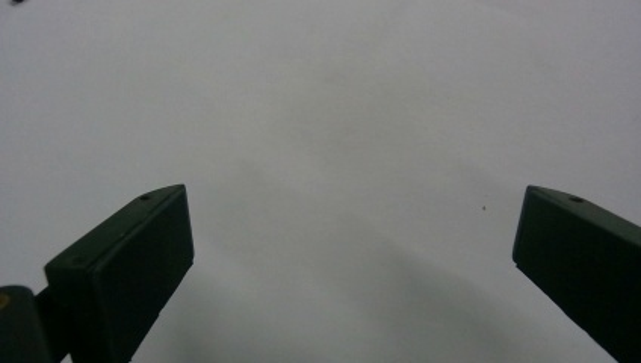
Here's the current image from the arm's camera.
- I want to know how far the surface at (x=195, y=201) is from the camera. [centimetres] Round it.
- 16 cm.
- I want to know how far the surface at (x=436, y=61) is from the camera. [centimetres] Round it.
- 18 cm.
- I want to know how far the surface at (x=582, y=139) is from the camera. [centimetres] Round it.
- 16 cm.
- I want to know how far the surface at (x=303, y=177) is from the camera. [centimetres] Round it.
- 16 cm.
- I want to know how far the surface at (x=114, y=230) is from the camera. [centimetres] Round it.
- 7 cm.
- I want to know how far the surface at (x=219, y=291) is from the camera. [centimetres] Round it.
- 14 cm.
